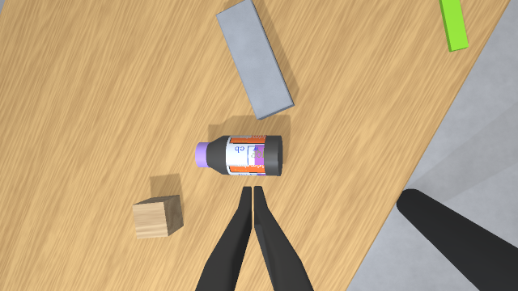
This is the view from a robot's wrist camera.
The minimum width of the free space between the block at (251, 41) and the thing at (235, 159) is 18 millimeters.
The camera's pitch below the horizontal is 78°.
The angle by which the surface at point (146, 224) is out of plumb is 90°.
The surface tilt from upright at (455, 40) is 90°.
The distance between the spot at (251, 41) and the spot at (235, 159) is 134 millimeters.
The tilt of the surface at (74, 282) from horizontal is 0°.
